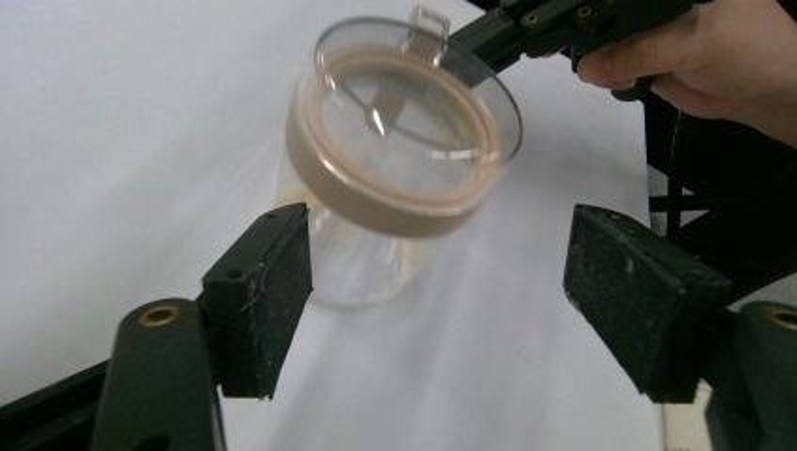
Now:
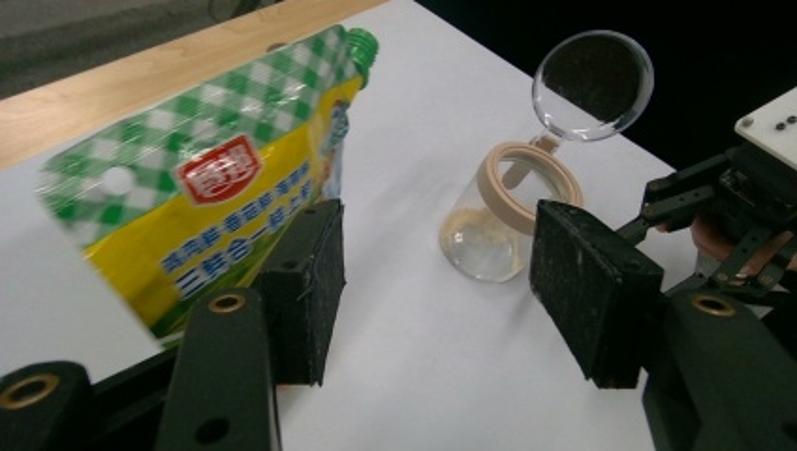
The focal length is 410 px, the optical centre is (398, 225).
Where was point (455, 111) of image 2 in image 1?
[298, 22]
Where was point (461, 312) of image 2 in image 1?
[319, 377]
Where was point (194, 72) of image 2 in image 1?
out of view
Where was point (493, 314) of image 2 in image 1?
[378, 363]
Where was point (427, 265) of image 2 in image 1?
hidden
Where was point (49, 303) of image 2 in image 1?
out of view
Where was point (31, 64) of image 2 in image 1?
out of view
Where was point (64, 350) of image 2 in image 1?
out of view
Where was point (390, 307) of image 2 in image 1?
hidden
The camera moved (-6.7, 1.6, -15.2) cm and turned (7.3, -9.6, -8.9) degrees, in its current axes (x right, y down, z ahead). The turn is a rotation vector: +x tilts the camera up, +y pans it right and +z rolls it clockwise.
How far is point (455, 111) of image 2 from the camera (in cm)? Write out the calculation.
Match in image 1: (298, 22)
Lens distortion: small
Corrected for the turn = (298, 22) rotated by (-7.3, 9.6, 8.9) degrees = (398, 80)
Shift in x = 398 − 455 = -57 px
Pixels from centre = 398 − 398 = 0 px
Depth = (focal length × move right − pixels from centre × move ahead) / shift = (410 × (-6.7) − 0 × (-15.2)) / (-57) = (-2747 − 0) / (-57) = -2747 / (-57) = 48.2 cm
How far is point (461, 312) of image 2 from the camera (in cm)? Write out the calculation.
Match in image 1: (319, 377)
Lens distortion: small
Corrected for the turn = (319, 377) rotated by (-7.3, 9.6, 8.9) degrees = (359, 426)
Shift in y = 426 − 312 = 114 px
Pixels from centre = 426 − 225 = 201 px
Depth = (focal length × move down − pixels from centre × move ahead) / shift = (410 × 1.6 − 201 × (-15.2)) / 114 = (656 − (-3055.2)) / 114 = 3711.2 / 114 = 32.6 cm
